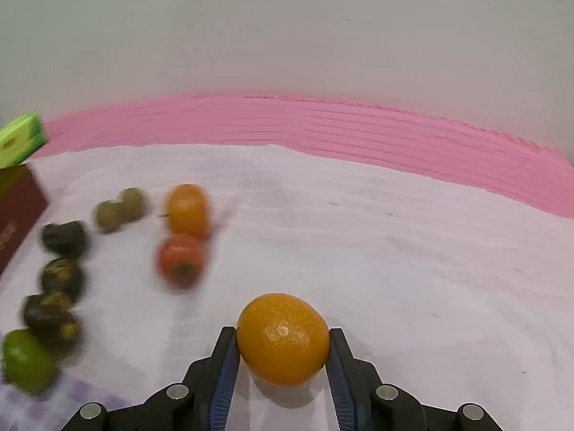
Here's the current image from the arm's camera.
Teleop here, how wide is the round orange mandarin at (x=283, y=346) so I can set the jaws?
A. 1.4 inches
B. 0.7 inches
A. 1.4 inches
